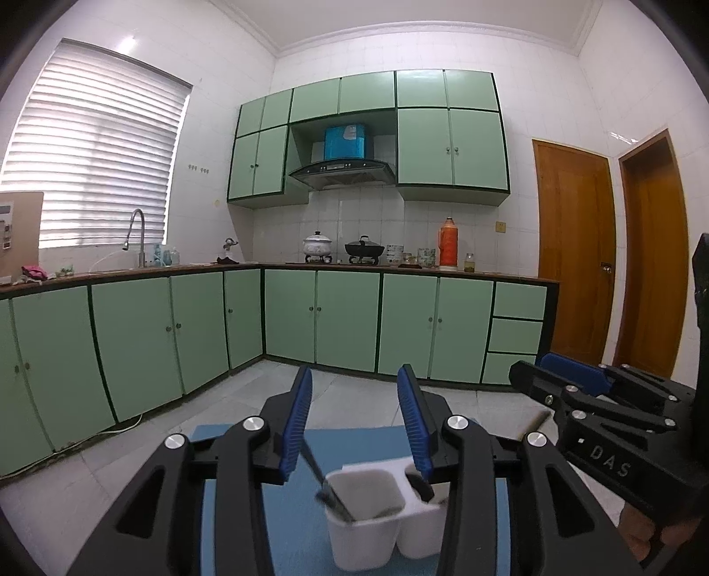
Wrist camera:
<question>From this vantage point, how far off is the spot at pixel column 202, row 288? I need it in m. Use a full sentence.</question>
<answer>From the viewpoint of this photo, the spot at pixel column 202, row 288 is 1.44 m away.</answer>
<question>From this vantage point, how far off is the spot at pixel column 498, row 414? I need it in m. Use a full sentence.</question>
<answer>From the viewpoint of this photo, the spot at pixel column 498, row 414 is 1.33 m away.</answer>
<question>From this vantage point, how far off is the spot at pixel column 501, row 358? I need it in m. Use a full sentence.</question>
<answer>From the viewpoint of this photo, the spot at pixel column 501, row 358 is 1.57 m away.</answer>
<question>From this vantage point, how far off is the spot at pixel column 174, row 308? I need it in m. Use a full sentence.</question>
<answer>From the viewpoint of this photo, the spot at pixel column 174, row 308 is 1.24 m away.</answer>
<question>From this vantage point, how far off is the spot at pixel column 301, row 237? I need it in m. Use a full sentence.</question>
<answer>From the viewpoint of this photo, the spot at pixel column 301, row 237 is 2.46 m away.</answer>
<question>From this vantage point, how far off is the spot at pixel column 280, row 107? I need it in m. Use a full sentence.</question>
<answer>From the viewpoint of this photo, the spot at pixel column 280, row 107 is 1.88 m away.</answer>
